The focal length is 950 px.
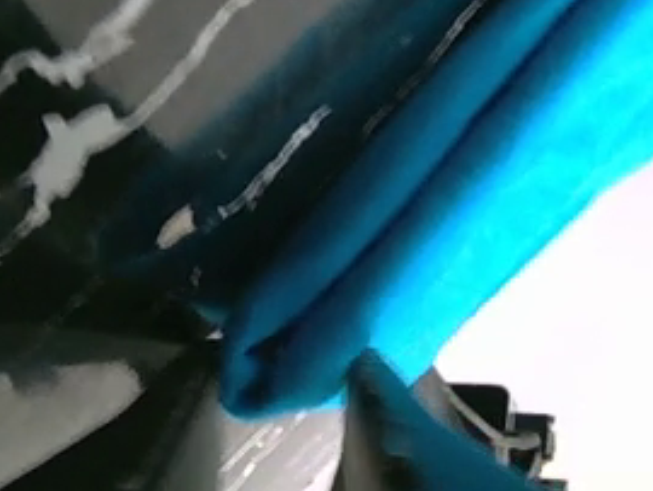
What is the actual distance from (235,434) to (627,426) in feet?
1.89

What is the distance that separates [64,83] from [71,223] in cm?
2.0

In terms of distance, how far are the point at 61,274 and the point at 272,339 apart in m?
0.05

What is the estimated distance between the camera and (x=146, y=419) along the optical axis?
10.8 cm

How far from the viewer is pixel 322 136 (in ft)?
0.39

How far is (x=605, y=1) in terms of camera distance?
0.13 m

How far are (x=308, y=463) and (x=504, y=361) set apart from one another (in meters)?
0.29

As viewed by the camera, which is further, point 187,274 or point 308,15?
point 187,274

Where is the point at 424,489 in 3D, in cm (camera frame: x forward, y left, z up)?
(8.9, -0.9, -2.3)

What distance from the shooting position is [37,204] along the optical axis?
7.5cm

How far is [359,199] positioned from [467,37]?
0.03 m

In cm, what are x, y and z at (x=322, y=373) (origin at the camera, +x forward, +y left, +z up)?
(13.3, 0.1, -1.8)

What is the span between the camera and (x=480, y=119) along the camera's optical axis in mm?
134

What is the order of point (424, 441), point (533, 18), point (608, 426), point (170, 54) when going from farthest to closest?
point (608, 426)
point (533, 18)
point (424, 441)
point (170, 54)

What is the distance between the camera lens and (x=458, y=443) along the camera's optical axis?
104mm

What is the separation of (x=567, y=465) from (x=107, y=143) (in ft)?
2.38

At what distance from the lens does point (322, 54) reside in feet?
0.32

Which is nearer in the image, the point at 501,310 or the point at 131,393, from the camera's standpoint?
the point at 131,393

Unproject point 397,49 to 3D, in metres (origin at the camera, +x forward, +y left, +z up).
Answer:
(0.117, -0.009, 0.024)

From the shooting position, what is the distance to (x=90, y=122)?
0.236 ft

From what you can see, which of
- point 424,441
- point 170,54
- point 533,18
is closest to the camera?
point 170,54

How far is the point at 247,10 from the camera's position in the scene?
7.8cm
